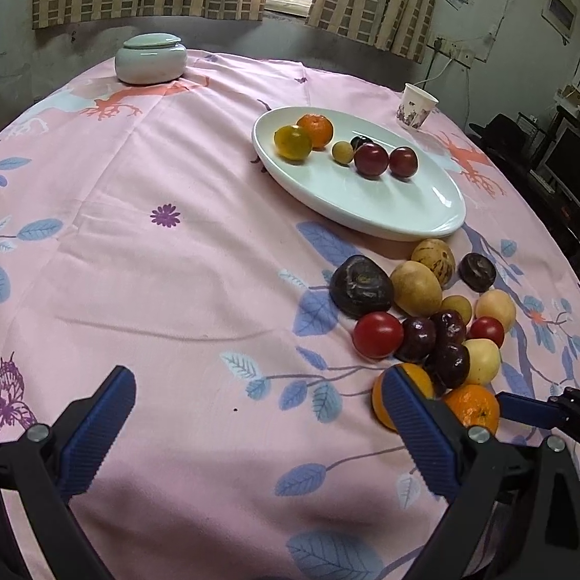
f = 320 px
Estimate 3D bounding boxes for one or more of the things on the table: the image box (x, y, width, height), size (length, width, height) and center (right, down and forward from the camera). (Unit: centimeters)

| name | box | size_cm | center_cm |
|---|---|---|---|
| red tomato | [352, 312, 52, 47] | [2.9, 2.5, 2.6] | [5.5, 3.2, 19.8] |

